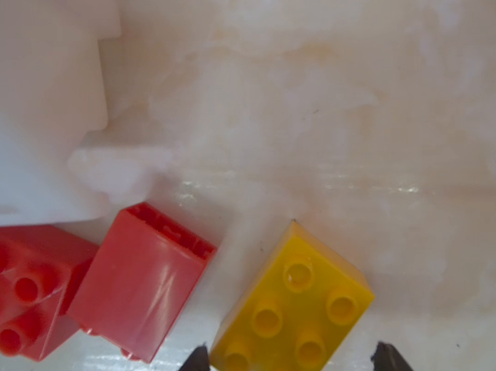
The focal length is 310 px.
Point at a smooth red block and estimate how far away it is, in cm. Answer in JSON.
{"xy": [138, 286], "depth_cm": 9.8}
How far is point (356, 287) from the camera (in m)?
0.095
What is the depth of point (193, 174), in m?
0.109
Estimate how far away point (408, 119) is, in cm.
10.8
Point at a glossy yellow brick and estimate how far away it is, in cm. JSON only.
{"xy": [294, 315], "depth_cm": 9.6}
